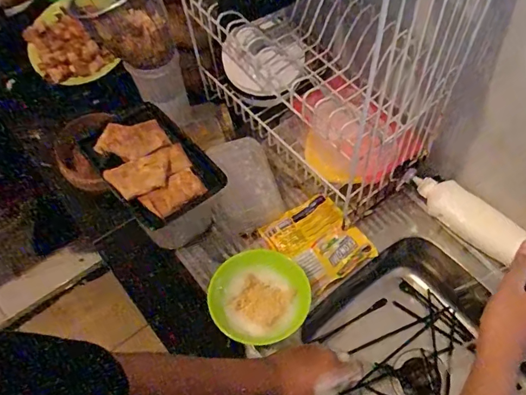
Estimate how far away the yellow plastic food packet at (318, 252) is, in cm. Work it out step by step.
Edges: (293, 208), (343, 278)
True size ~ 15.6 cm
Apparent size = sqrt((343 - 293)**2 + (278 - 208)**2) = 86 px
Focal length ~ 420 px
Depth = focal length * true size / apparent size = 420 * 15.6 / 86 = 76.2 cm
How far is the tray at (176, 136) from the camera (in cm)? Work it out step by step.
Edges: (117, 115), (191, 209)
True size ~ 17.7 cm
Apparent size = sqrt((191 - 117)**2 + (209 - 115)**2) = 120 px
Depth = focal length * true size / apparent size = 420 * 17.7 / 120 = 62.0 cm
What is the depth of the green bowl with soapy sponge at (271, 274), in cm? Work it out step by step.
Edges: (206, 297), (311, 297)
True size ~ 16.8 cm
Apparent size = 311 - 206 = 105 px
Depth = focal length * true size / apparent size = 420 * 16.8 / 105 = 67.2 cm
